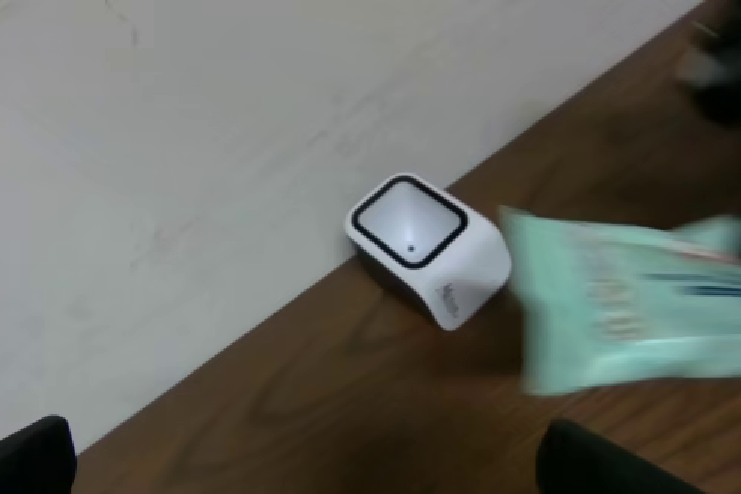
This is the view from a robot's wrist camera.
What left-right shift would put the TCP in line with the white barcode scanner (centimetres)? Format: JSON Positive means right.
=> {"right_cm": 11}
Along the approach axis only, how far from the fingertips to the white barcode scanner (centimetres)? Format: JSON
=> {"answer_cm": 29}
